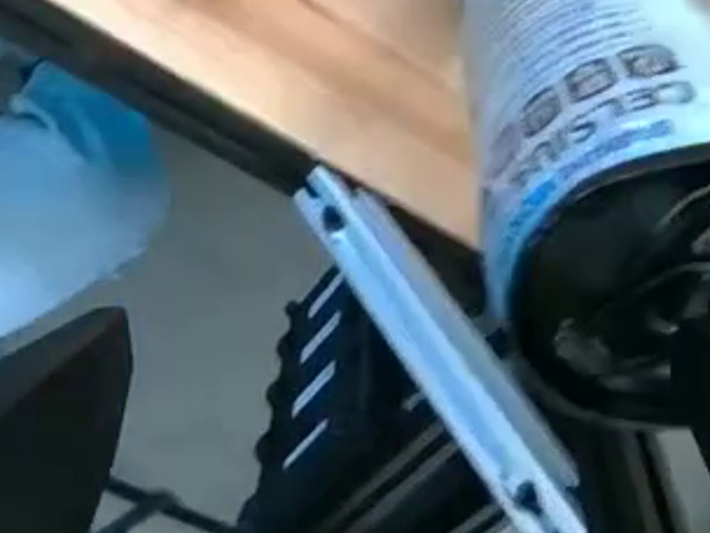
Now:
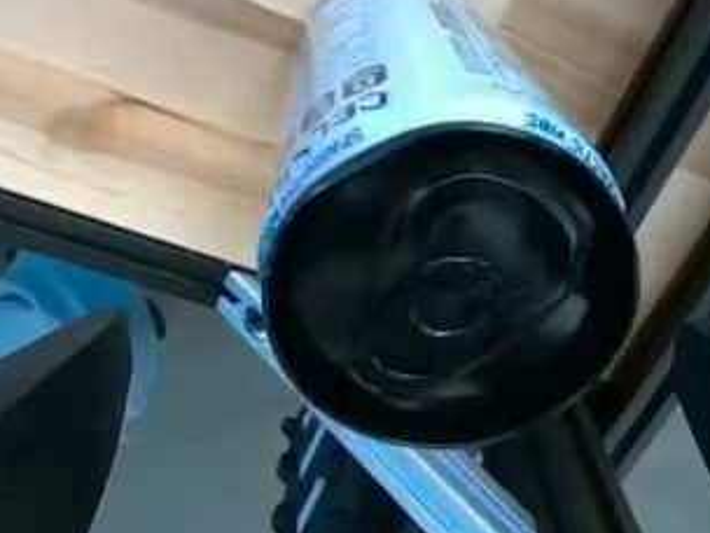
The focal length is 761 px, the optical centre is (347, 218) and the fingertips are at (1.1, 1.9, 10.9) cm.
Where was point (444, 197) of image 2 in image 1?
out of view
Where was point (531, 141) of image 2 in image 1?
out of view
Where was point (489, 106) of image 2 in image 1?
out of view
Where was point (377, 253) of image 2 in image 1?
[640, 245]
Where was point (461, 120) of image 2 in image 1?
out of view
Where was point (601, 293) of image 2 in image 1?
out of view
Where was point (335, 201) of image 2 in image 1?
[625, 189]
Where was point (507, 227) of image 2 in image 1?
out of view
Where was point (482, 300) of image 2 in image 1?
out of view
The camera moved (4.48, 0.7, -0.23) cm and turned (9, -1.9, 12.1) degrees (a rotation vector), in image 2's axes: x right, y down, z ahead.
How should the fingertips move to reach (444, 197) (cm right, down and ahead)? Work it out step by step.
Match in image 1: out of view, so can't triangulate
Depth by eye ≈ 11.0 cm
Right of the camera = (x - centre x) * depth / focal length = (444 - 347) * 11.0 / 761 = 1.4 cm
Down from the camera = (y - centre y) * depth / focal length = (197 - 218) * 11.0 / 761 = -0.3 cm
From the fingertips = (right, down, depth) - fingertips = (1.4, -0.3, 11.0) - (1.1, 1.9, 10.9) = (0.3, -2.2, 0.1) cm
Would closing now pinch that exact spot? no
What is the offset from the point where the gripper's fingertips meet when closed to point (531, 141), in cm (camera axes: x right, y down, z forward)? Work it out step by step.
Match in image 1: out of view, so can't triangulate
Depth by eye ≈ 10.7 cm
Right of the camera = (x - centre x) * depth / focal length = (531 - 347) * 10.7 / 761 = 2.6 cm
Down from the camera = (y - centre y) * depth / focal length = (141 - 218) * 10.7 / 761 = -1.1 cm
From the fingertips = (right, down, depth) - fingertips = (2.6, -1.1, 10.7) - (1.1, 1.9, 10.9) = (1.5, -3.0, -0.2) cm
Would closing now pinch that exact spot? no
